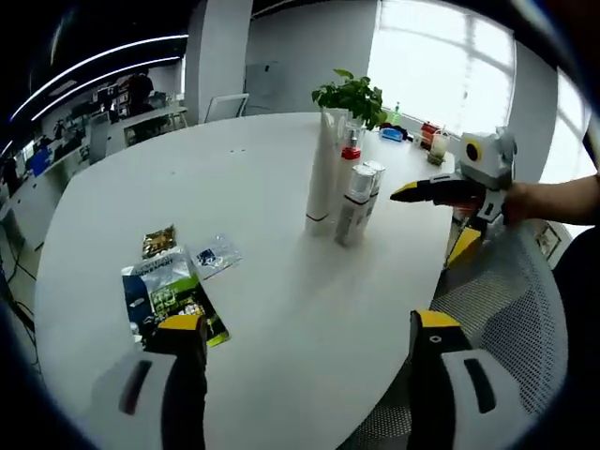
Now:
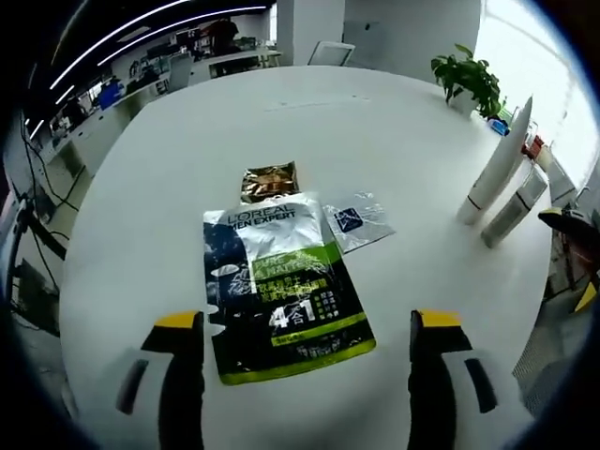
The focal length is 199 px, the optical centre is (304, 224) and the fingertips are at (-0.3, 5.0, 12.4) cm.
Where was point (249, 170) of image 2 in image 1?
[147, 235]
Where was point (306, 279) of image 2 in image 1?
[180, 299]
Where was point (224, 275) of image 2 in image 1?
[137, 305]
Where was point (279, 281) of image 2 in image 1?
[166, 303]
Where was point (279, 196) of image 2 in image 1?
[164, 251]
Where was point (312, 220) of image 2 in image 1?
[183, 263]
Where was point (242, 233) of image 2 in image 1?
[144, 278]
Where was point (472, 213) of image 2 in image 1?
[314, 225]
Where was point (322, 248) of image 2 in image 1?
[189, 279]
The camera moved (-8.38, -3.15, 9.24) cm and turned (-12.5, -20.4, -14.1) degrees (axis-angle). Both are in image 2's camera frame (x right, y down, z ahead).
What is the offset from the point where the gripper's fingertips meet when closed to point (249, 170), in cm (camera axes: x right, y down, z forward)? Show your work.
Match in image 1: (147, 235)
Lens distortion: too large to triangulate
Depth by eye ≈ 23.4 cm
Right of the camera ≈ -6.8 cm
Down from the camera ≈ -6.8 cm
From the fingertips = (right, down, depth) - fingertips = (-6.8, -6.8, 23.4) - (-0.3, 5.0, 12.4) = (-6.5, -11.8, 11.0) cm
Would the fingertips close on that exact spot? no
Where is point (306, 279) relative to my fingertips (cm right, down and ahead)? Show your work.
Match in image 1: (180, 299)
Lens distortion: too large to triangulate
Depth by eye ≈ 15.3 cm
Right of the camera ≈ 0.1 cm
Down from the camera ≈ 4.4 cm
From the fingertips = (right, down, depth) - fingertips = (0.1, 4.4, 15.3) - (-0.3, 5.0, 12.4) = (0.4, -0.6, 2.9) cm
Would the fingertips close on that exact spot? no
